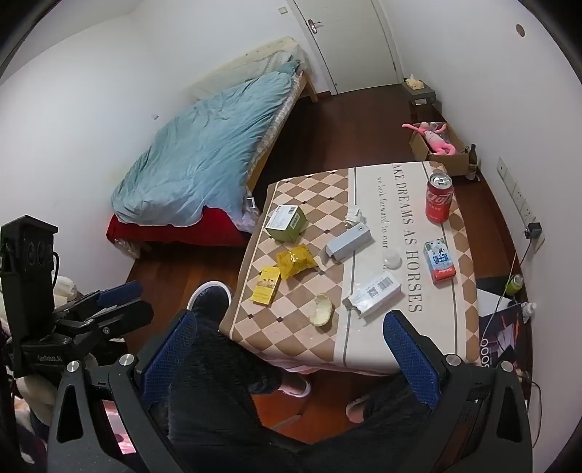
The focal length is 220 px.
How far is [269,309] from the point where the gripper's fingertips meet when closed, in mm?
421

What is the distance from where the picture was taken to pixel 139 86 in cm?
164.9

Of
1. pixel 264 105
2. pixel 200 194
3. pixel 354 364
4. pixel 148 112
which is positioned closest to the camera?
pixel 354 364

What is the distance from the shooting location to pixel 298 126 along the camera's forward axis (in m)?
2.01

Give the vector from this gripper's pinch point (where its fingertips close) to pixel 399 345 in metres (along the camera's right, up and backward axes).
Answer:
(0.057, -0.015, 0.030)

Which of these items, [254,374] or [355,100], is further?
[355,100]

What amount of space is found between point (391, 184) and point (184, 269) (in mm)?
1415

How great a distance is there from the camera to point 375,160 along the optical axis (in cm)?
131.5

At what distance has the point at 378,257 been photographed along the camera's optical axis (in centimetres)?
48.5

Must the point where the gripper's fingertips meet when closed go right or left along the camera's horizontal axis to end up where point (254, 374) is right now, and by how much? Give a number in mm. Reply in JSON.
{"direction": "left", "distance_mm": 100}

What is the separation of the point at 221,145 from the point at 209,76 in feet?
6.96

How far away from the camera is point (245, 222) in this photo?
1.04m

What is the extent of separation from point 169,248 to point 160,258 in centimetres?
12.0

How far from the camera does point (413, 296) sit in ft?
1.32

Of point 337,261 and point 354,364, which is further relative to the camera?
point 337,261

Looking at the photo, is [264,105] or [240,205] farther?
[264,105]

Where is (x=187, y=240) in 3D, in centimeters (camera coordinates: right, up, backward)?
(-66.5, 4.4, -136.4)

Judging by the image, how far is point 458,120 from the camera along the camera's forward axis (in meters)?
0.92

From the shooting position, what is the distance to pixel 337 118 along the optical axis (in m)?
1.83

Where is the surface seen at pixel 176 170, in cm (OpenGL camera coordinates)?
(-63.0, 43.0, -109.2)

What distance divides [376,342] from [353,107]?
2.22 metres

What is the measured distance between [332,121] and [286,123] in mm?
549

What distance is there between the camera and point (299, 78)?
173.6cm

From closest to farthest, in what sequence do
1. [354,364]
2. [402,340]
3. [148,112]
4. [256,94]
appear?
[402,340], [354,364], [256,94], [148,112]

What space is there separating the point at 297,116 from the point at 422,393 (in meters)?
2.58

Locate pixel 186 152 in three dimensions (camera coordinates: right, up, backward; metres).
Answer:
(-0.697, 0.642, -1.313)

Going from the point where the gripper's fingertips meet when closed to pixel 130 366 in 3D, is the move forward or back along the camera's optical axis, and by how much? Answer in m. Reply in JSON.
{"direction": "back", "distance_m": 0.063}
